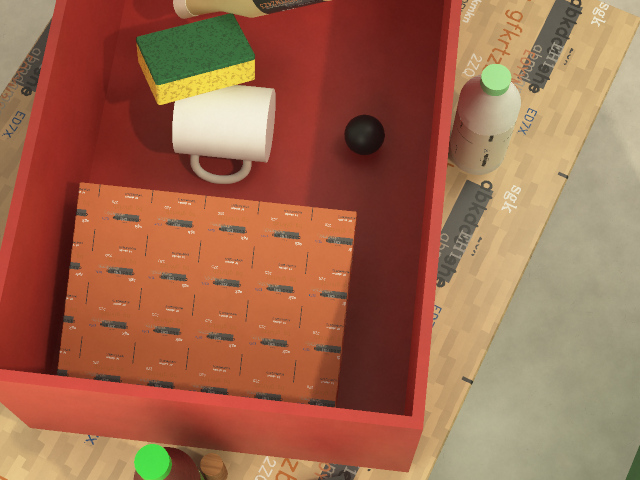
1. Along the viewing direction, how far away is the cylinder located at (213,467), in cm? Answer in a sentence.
It's 121 centimeters away.
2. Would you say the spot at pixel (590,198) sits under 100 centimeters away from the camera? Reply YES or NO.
NO
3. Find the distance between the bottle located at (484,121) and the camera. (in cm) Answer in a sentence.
It's 126 centimeters away.
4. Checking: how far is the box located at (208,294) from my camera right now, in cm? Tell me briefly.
124 centimeters.
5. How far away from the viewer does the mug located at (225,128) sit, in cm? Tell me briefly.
About 130 centimeters from the camera.
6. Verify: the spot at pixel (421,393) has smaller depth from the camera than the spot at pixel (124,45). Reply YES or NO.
YES
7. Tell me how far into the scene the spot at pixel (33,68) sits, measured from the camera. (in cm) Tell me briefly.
Looks like 143 centimeters.
